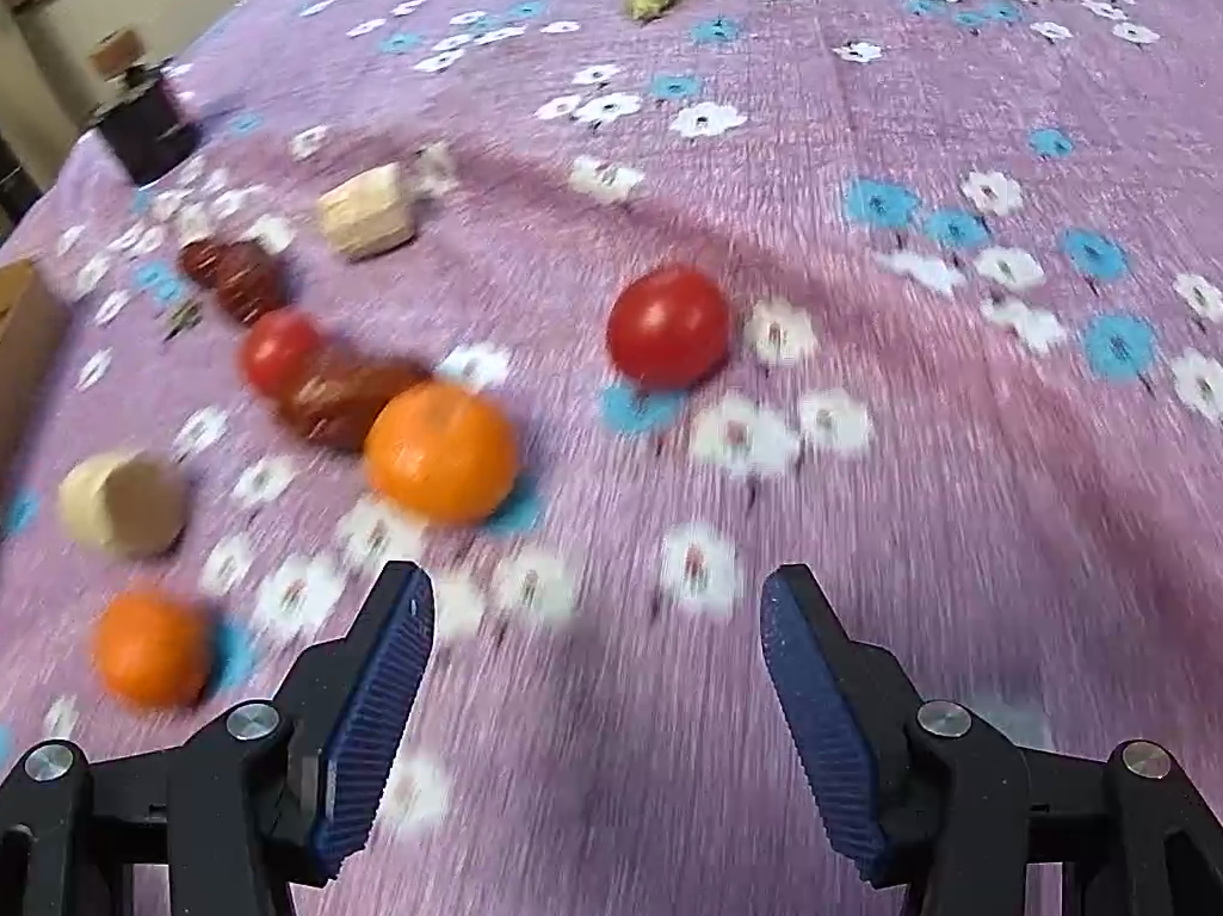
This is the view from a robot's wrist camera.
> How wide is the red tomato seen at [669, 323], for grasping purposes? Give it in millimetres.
Around 30 millimetres across.
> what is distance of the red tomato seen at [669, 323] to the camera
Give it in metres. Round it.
I'd say 0.18 metres.
